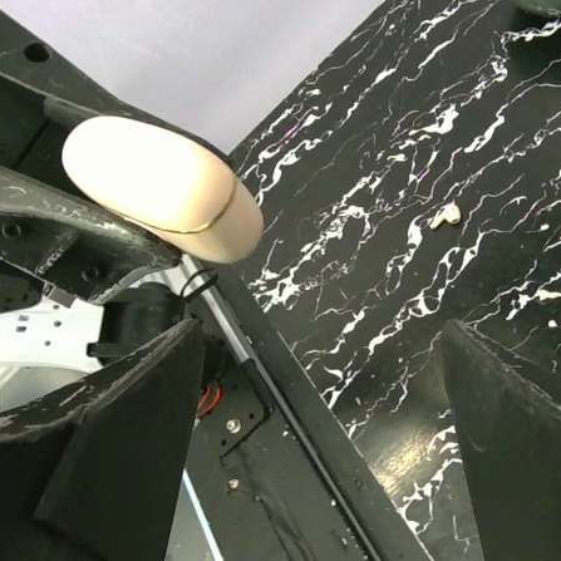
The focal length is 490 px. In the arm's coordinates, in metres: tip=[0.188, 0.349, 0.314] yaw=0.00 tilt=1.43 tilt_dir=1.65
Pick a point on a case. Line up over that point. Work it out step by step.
Case: pixel (156, 185)
Going straight down, the gripper lands at: (509, 465)
Offset right in the image ≈ -0.012 m
Offset up in the image ≈ 0.018 m
Image right, in the arm's axes = (cos(yaw), sin(yaw)) = (cos(0.00), sin(0.00)) = (1.000, 0.000)
Image up, in the arm's axes = (-sin(yaw), cos(yaw)) = (0.000, 1.000)
Move = offset right · image right + offset up · image up = -0.012 · (1.000, 0.000) + 0.018 · (0.000, 1.000) = (-0.012, 0.018) m
New position = tip + move = (0.188, 0.349) + (-0.012, 0.018) = (0.176, 0.367) m
Length of the move = √((-0.012)² + 0.018²) = 0.022 m
Already lined up (within 0.02 m)? 0.022 ≥ 0.02, so no
